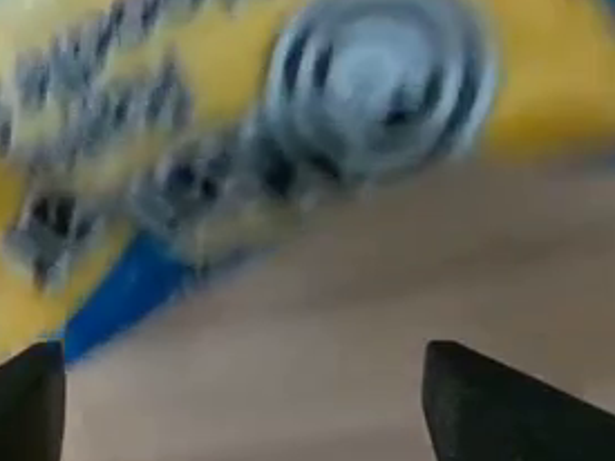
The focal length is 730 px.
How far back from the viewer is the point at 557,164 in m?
0.131

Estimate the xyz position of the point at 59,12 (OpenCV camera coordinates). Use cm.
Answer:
(-3.1, -2.8, 8.8)

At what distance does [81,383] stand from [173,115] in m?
0.101

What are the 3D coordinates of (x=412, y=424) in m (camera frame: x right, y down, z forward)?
(0.019, 0.037, 0.143)

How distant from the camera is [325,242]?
14.5 cm

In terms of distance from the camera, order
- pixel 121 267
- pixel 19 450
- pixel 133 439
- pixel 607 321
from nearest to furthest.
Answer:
pixel 19 450 → pixel 121 267 → pixel 607 321 → pixel 133 439

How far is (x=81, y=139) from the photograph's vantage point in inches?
3.59

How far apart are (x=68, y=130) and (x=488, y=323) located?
8.4 centimetres

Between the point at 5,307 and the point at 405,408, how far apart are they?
0.077m

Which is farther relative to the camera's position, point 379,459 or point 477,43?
point 379,459

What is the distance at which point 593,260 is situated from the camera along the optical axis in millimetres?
131

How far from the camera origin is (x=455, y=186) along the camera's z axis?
0.449ft

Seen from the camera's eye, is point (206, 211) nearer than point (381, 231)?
Yes

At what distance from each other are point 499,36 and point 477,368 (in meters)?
0.043

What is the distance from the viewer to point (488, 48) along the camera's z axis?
3.24 inches

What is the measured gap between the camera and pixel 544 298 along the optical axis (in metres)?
0.134

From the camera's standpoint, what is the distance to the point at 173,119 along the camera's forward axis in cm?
8.7
